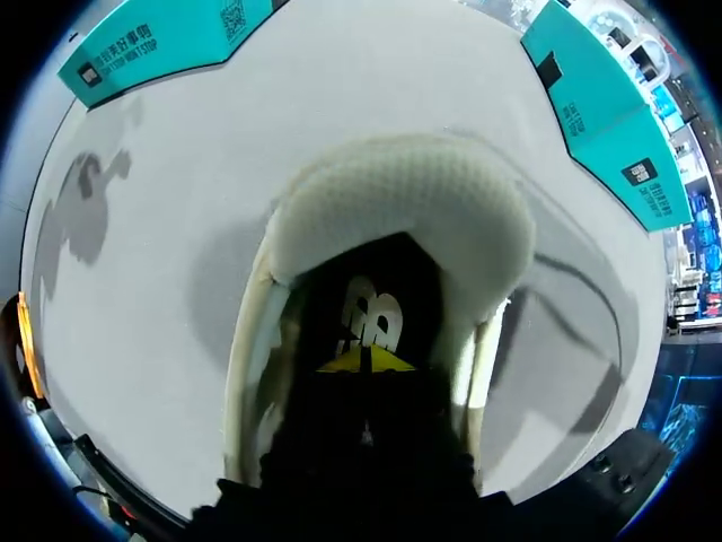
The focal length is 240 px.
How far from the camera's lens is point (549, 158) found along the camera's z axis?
179 millimetres

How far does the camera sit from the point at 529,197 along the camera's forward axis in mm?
167

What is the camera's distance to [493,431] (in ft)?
0.455

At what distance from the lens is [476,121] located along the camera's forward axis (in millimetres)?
170

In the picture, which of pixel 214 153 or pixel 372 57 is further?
pixel 372 57

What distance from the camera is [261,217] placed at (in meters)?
0.141

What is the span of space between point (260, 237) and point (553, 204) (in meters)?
0.250

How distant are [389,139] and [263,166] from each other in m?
0.091

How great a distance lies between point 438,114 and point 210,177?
185mm

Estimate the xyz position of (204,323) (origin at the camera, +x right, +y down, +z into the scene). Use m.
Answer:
(-0.104, 0.041, 0.129)

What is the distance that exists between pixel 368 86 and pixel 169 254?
204mm

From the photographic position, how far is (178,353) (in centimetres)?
12.3

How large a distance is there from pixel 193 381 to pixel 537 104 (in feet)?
1.465

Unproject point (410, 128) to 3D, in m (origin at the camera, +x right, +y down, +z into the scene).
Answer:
(0.035, -0.101, 0.160)

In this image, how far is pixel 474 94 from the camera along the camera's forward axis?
0.176 metres

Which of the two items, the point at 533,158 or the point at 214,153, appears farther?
the point at 533,158

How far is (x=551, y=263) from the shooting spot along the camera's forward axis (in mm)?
162

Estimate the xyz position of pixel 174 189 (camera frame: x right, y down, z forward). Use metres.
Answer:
(-0.145, -0.055, 0.135)

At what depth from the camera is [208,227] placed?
0.445ft

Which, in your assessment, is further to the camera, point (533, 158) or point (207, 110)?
point (533, 158)

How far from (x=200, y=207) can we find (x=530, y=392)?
0.985 feet
